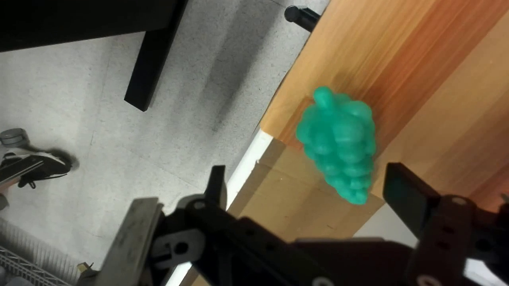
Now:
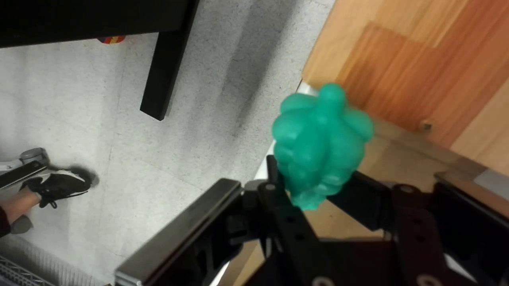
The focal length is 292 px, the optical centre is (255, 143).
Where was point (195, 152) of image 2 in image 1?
[176, 143]
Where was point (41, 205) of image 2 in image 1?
[20, 184]
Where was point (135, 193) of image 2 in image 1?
[115, 178]
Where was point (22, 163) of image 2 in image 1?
[1, 142]
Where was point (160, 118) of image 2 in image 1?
[144, 109]
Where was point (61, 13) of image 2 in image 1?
[59, 19]
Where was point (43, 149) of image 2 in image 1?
[23, 130]
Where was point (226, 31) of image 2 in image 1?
[211, 32]
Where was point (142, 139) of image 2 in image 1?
[125, 127]
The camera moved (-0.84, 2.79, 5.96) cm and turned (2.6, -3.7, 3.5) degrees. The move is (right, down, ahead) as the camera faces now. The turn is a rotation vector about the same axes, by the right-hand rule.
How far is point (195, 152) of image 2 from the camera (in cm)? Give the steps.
Same point in image 1: (176, 143)
Lens distortion: small
Corrected for the turn = (176, 143) rotated by (-2.6, 3.7, -3.5) degrees = (196, 160)
Disparity in y = 160 - 152 = 8 px, too small to triangulate
Depth by eye: about 88.7 cm
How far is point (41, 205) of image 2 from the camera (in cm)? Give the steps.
Same point in image 1: (20, 184)
Lens distortion: small
Corrected for the turn = (20, 184) rotated by (-2.6, 3.7, -3.5) degrees = (51, 209)
Disparity in x = 51 - 41 = 10 px
Pixels from centre = 51 - 255 = -204 px
Depth = (focal length * move right - pixels from centre * move ahead) / disparity = (292 * (-0.84) - (-204) * 5.96) / 10 = (-245.28 - (-1215.84)) / 10 = 970.56 / 10 = 97.1 cm
